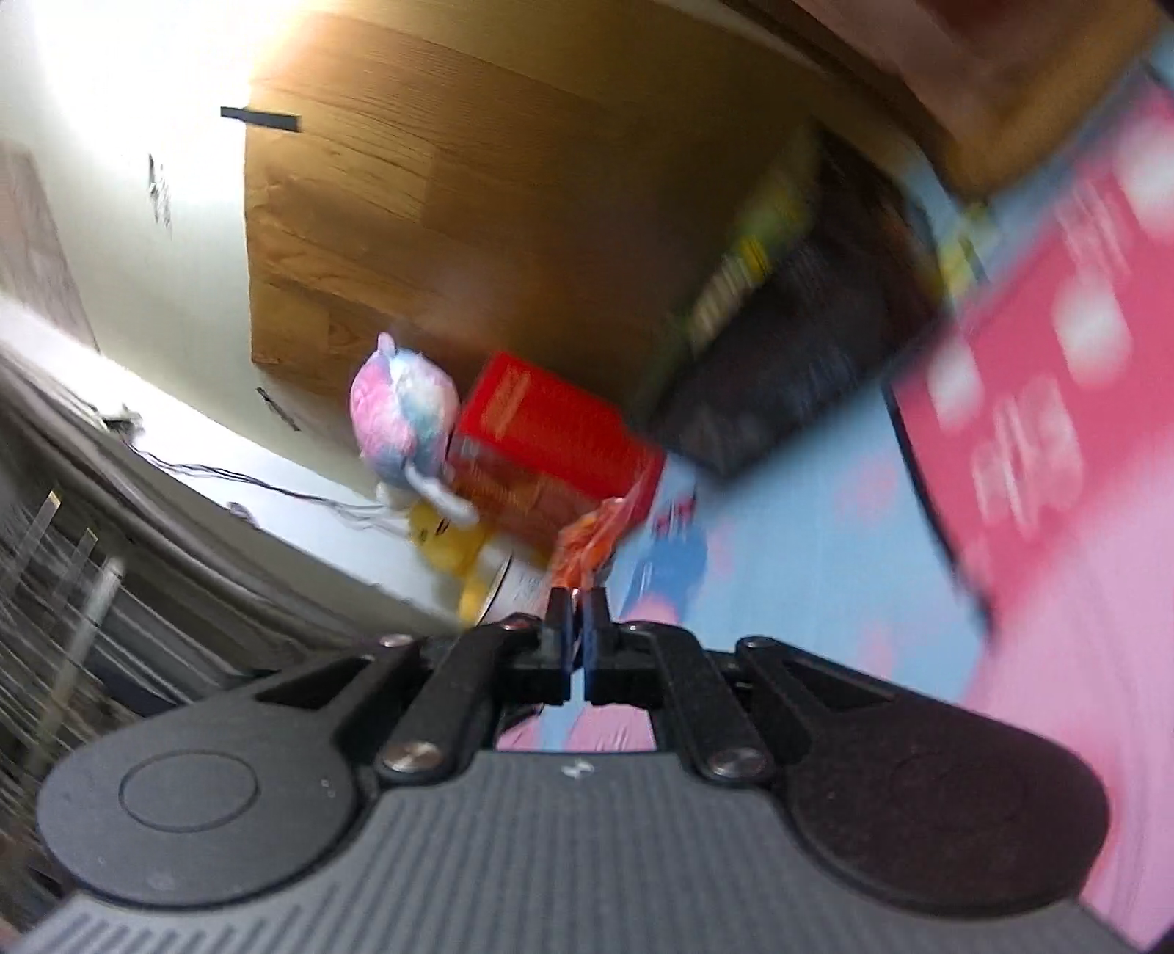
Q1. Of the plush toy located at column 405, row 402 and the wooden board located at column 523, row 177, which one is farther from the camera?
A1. the plush toy

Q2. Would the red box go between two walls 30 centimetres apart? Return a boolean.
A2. true

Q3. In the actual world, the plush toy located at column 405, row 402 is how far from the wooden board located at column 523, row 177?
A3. around 26.2 centimetres

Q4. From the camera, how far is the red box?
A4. around 50.2 centimetres

